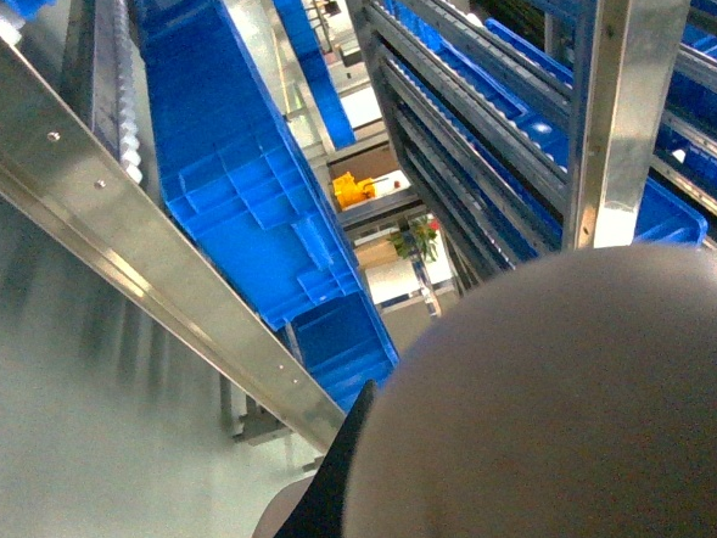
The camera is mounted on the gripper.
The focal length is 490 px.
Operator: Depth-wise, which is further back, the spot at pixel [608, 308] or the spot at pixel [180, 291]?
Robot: The spot at pixel [180, 291] is farther.
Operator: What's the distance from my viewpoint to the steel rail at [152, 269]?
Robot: 54.5 cm from the camera.
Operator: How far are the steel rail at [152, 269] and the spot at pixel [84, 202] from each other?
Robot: approx 10.5 cm
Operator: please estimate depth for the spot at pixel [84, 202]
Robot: The spot at pixel [84, 202] sits about 46.9 cm away.
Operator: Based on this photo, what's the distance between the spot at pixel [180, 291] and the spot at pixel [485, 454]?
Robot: Close to 56.5 cm.
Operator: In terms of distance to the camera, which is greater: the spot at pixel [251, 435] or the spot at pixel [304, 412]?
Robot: The spot at pixel [251, 435] is more distant.
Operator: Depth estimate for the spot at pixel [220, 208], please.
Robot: Roughly 58.5 cm from the viewpoint.
